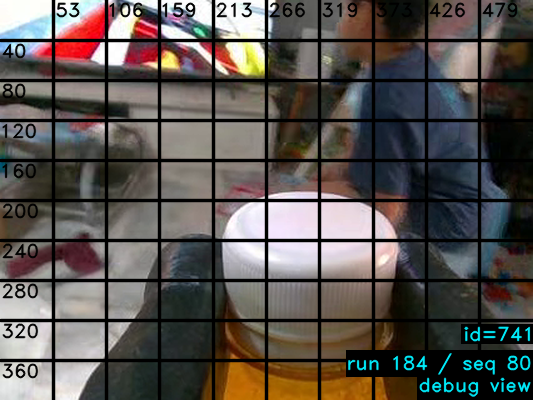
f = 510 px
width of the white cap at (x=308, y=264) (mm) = 26
